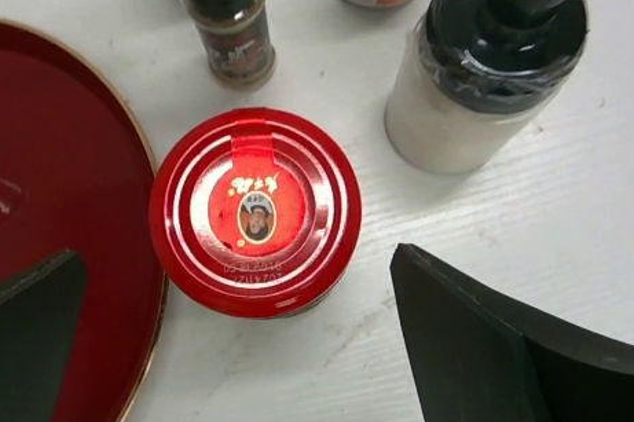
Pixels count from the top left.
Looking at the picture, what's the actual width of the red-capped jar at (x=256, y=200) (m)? Around 0.064 meters across.
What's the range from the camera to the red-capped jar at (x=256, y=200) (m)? 0.164 meters from the camera.
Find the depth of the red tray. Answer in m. Somewhere near 0.321 meters.
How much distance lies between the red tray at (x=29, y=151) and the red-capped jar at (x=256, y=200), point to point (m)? Looks like 0.208 meters.
